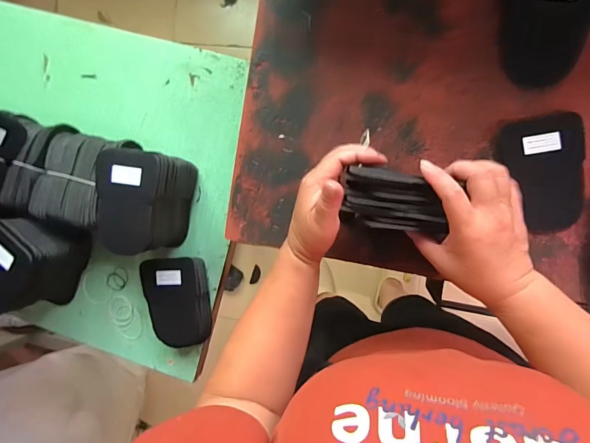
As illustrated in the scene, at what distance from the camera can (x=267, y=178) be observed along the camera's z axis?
0.475m

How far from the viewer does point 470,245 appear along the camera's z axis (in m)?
0.320

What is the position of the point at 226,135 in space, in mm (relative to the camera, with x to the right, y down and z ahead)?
(-109, -137, 567)

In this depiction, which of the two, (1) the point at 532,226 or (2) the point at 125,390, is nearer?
(1) the point at 532,226

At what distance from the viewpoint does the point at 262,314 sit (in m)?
0.385

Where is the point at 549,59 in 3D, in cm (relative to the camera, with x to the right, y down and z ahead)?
(29.7, -18.9, 41.7)

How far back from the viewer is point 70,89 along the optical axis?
0.593 meters

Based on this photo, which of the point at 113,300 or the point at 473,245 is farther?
the point at 113,300

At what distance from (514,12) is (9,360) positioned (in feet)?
5.964

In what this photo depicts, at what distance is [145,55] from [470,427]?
2.080 feet

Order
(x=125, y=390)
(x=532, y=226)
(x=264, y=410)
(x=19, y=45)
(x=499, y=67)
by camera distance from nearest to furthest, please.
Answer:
(x=264, y=410)
(x=499, y=67)
(x=532, y=226)
(x=19, y=45)
(x=125, y=390)

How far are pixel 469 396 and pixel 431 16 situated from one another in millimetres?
411

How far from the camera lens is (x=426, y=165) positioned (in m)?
0.335

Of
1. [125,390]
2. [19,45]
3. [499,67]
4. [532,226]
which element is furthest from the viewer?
[125,390]

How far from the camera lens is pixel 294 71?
460mm

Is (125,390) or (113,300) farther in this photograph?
(125,390)

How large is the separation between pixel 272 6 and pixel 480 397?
47.6 cm

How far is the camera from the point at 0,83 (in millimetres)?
623

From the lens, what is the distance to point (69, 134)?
0.535 meters

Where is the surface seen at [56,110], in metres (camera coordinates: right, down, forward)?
(-0.407, -0.189, 0.607)

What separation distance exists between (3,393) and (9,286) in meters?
0.828

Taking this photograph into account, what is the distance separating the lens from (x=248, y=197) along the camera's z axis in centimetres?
48.0

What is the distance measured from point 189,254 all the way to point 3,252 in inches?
9.84
